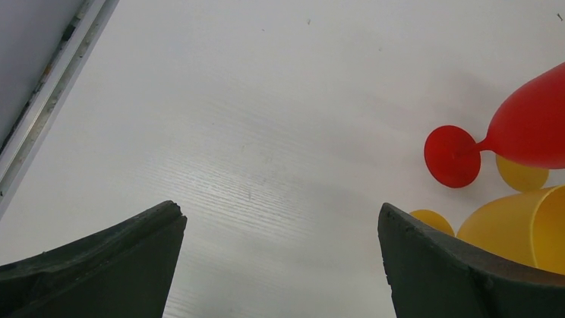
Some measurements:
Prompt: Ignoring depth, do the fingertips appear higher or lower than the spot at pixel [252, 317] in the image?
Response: The fingertips are higher in the image.

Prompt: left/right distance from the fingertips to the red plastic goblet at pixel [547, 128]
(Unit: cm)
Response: Approximately 19.1 cm right.

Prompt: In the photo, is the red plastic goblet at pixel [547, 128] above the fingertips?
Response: Yes.

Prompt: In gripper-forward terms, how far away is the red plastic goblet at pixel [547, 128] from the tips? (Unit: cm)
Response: That'd be 9.3 cm.

